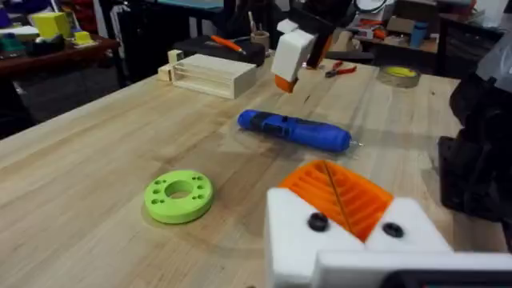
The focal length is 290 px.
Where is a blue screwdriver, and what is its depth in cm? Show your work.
Pixel: (321, 135)
Endpoints: (240, 114), (349, 143)
Apparent size = √((349 − 240)² + (143 − 114)²) = 113 px
Physical size ≈ 20.2 cm
Distance from the camera = focal length × physical size / apparent size = 290 × 20.2 / 113 = 51.8 cm
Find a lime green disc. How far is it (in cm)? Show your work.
Pixel: (178, 194)
Endpoints: (144, 197), (212, 197)
Apparent size = 212 − 144 = 68 px
Physical size ≈ 8.7 cm
Distance from the camera = focal length × physical size / apparent size = 290 × 8.7 / 68 = 37.1 cm
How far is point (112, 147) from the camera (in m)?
0.505
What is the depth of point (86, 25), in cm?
363.5
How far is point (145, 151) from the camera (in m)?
0.498
